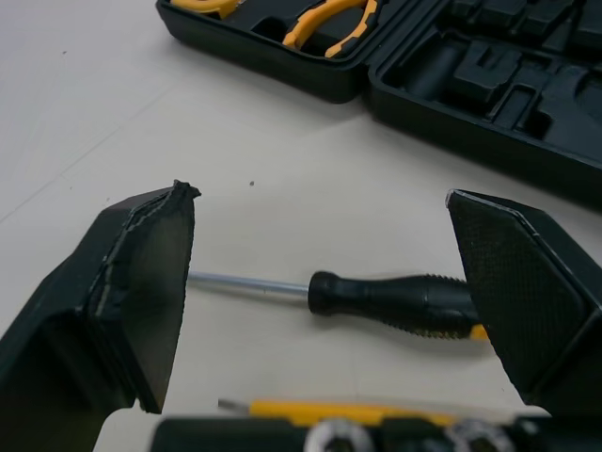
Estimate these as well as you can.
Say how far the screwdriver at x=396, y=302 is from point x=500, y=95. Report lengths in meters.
0.157
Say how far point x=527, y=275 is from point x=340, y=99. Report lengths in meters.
0.212
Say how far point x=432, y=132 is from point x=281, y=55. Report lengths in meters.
0.115
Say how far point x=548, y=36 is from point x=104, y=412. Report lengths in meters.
0.313
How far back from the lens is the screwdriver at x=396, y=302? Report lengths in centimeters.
16.7
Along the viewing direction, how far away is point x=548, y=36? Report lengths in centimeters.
24.4
